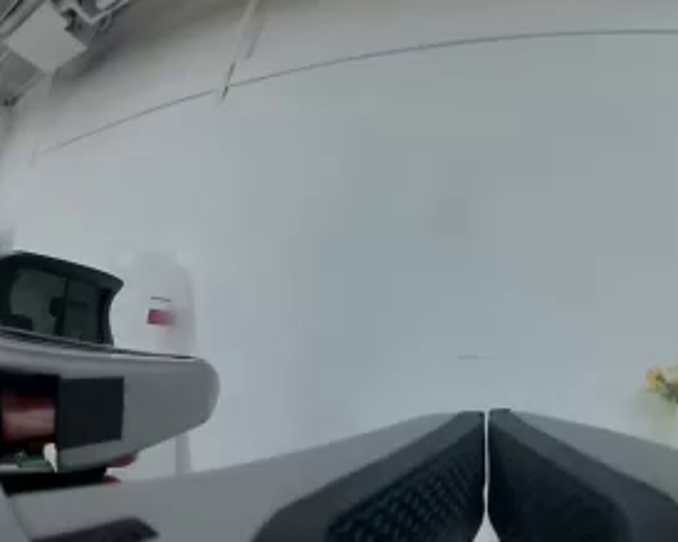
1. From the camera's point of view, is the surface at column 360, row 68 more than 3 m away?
nope
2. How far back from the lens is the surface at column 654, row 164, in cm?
about 76 cm
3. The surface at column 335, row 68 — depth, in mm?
about 1409 mm
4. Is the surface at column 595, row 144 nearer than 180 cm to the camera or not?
yep
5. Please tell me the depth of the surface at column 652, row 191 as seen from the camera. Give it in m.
about 0.75 m
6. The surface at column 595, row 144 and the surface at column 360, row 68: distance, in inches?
about 36 in
